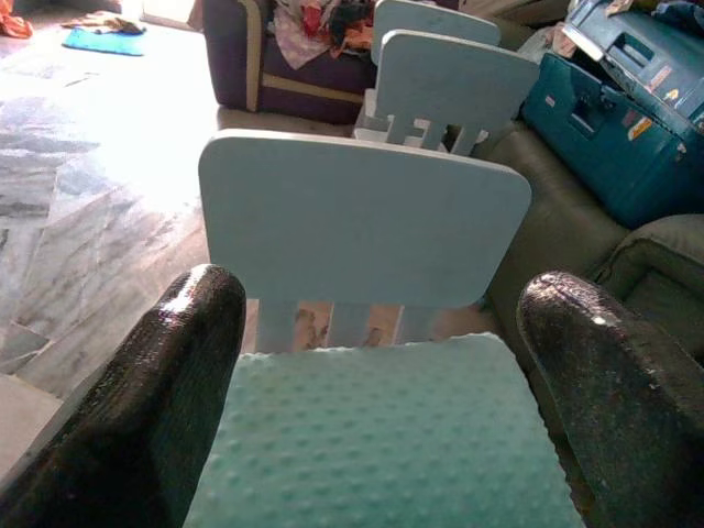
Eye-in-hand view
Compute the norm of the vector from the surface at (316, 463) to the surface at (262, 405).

3.0 inches

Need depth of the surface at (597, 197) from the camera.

36.8 inches

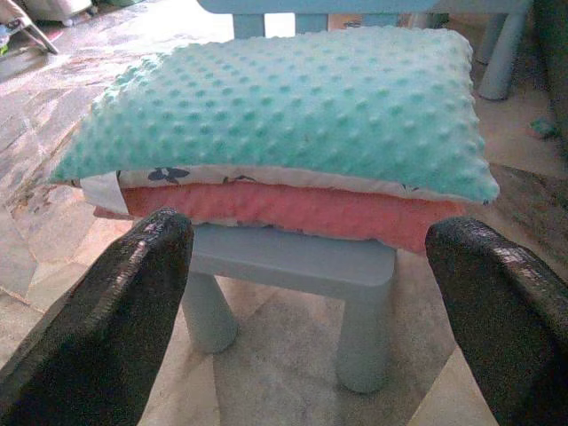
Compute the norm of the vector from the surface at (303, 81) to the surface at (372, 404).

19.9 inches

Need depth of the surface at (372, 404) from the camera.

22.3 inches

